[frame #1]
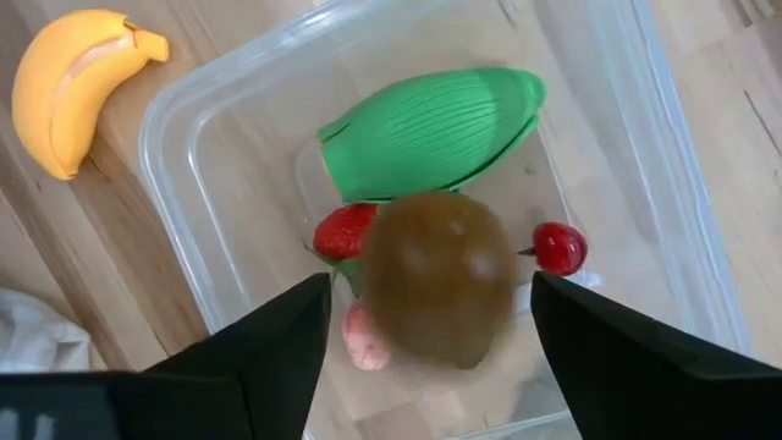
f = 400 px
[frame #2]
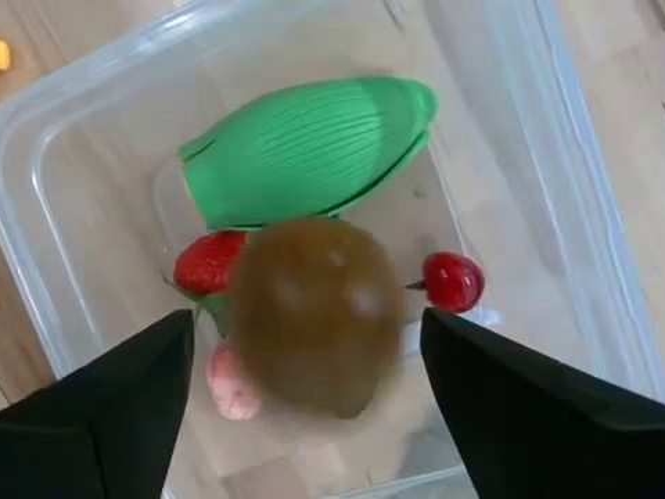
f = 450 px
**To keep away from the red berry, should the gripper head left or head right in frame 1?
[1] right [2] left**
[2] left

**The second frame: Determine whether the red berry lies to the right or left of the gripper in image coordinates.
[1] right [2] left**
[1] right

